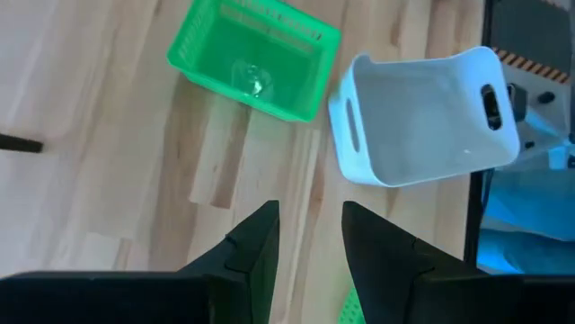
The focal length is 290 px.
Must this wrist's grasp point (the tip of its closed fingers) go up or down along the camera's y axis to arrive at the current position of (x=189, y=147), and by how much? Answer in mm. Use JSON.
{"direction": "up", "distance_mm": 38}

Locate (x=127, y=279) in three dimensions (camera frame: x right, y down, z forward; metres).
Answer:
(-0.019, 0.014, 0.034)

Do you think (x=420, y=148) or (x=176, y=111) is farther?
(x=420, y=148)

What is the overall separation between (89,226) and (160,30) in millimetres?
225

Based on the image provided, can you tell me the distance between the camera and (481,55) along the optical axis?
13.58 inches

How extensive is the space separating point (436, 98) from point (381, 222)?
0.387 meters

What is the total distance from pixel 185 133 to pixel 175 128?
0.47 inches

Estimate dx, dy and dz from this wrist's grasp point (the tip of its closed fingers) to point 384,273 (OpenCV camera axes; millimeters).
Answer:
(13, 8, -37)

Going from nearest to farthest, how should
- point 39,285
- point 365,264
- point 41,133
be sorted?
1. point 39,285
2. point 365,264
3. point 41,133

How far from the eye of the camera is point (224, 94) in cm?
32.4

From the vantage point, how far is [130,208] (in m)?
0.302

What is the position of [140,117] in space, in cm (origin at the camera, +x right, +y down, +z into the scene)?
(-16.1, -5.1, 31.4)

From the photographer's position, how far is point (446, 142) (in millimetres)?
405

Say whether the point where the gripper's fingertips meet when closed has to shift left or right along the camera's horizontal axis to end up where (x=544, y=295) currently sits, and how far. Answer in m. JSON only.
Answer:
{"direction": "right", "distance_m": 0.022}

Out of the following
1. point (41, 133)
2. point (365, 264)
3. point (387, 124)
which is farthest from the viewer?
point (387, 124)

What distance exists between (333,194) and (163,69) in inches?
9.66

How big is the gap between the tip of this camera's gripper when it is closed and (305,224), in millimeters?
244

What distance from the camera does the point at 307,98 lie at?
0.333 m

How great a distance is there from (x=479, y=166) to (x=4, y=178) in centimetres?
49.2

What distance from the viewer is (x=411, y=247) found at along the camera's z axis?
2.72 inches

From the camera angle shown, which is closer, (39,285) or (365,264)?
(39,285)

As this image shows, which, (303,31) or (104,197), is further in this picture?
(303,31)

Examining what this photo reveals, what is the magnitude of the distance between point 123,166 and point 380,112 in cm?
31.4

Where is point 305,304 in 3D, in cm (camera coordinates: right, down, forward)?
(1.8, 16.3, 33.8)

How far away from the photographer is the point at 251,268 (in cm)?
6.0

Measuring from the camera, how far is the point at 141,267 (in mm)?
300

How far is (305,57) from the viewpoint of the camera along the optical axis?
367 millimetres
